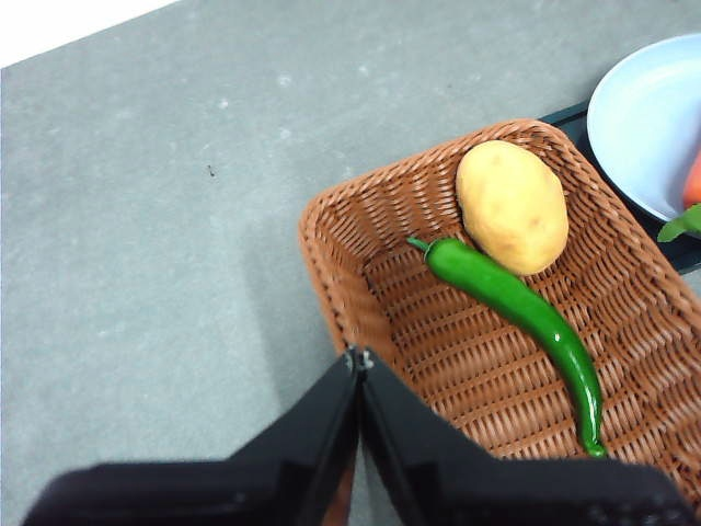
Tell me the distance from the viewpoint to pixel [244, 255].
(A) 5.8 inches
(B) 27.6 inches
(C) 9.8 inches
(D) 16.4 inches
(D) 16.4 inches

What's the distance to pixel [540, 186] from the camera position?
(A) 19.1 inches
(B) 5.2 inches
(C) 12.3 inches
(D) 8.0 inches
(C) 12.3 inches

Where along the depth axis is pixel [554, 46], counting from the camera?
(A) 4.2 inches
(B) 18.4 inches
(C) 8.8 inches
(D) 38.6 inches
(B) 18.4 inches

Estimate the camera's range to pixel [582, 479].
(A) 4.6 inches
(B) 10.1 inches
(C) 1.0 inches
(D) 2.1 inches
(D) 2.1 inches

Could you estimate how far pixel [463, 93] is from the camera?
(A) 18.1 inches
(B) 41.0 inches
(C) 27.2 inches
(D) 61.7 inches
(A) 18.1 inches

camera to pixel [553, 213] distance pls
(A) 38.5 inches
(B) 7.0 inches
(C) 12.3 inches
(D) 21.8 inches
(C) 12.3 inches

